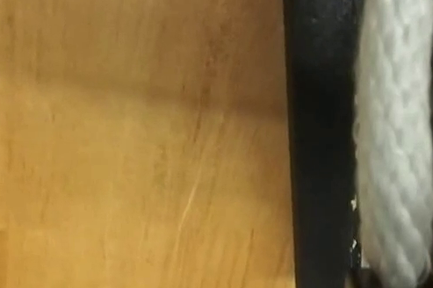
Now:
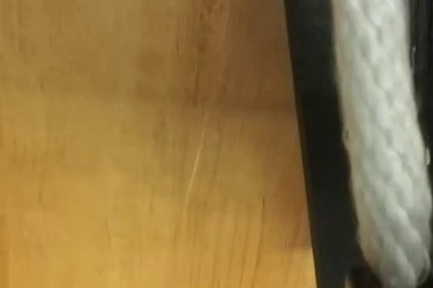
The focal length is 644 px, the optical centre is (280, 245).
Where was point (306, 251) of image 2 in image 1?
[289, 278]
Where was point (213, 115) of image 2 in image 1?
[211, 151]
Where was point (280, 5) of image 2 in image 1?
[281, 58]
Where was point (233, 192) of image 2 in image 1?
[224, 222]
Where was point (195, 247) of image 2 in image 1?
[184, 270]
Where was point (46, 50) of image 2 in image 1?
[61, 83]
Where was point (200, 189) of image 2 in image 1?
[194, 217]
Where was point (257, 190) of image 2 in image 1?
[247, 222]
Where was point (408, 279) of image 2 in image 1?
on the gripper
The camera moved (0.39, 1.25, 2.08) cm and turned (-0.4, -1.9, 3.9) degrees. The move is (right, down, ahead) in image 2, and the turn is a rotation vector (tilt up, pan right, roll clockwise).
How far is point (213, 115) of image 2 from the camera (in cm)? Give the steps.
Match in image 1: (211, 151)
Lens distortion: small
Without the rotation = (211, 151) rotated by (0.4, 1.9, -3.9) degrees = (226, 151)
Shift in y = 151 - 115 = 36 px
Pixels from centre = 151 - 245 = -94 px
Depth = (focal length * move down - pixels from centre * move ahead) / shift = (644 * 1.25 - (-94) * 2.08) / 36 = (805 - (-195.52)) / 36 = 1000.52 / 36 = 27.8 cm
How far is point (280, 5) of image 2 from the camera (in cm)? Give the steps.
Match in image 1: (281, 58)
Lens distortion: small
Without the rotation = (281, 58) rotated by (0.4, 1.9, -3.9) degrees = (289, 53)
Shift in y = 53 - 5 = 48 px
Pixels from centre = 53 - 245 = -192 px
Depth = (focal length * move down - pixels from centre * move ahead) / shift = (644 * 1.25 - (-192) * 2.08) / 48 = (805 - (-399.36)) / 48 = 1204.36 / 48 = 25.1 cm
